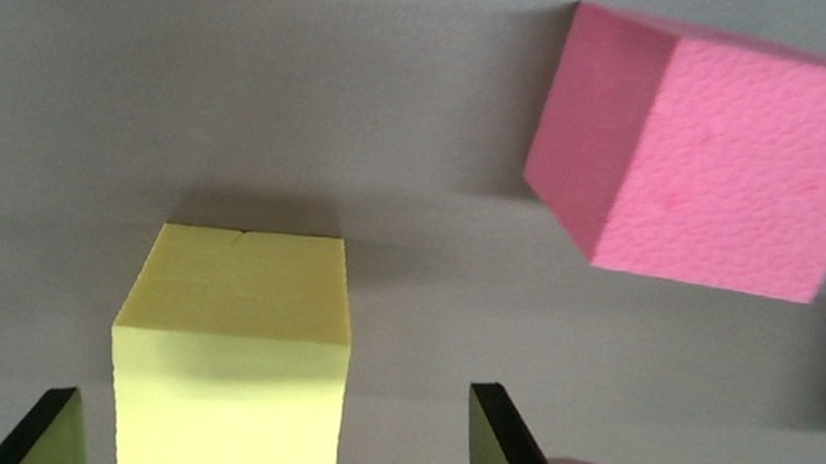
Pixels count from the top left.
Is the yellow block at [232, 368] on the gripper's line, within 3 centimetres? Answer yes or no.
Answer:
Yes
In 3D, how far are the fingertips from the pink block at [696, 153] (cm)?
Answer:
Around 11.7 centimetres to the pink block at [696, 153].
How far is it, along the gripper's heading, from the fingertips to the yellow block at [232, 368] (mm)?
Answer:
I'd say 8 millimetres.
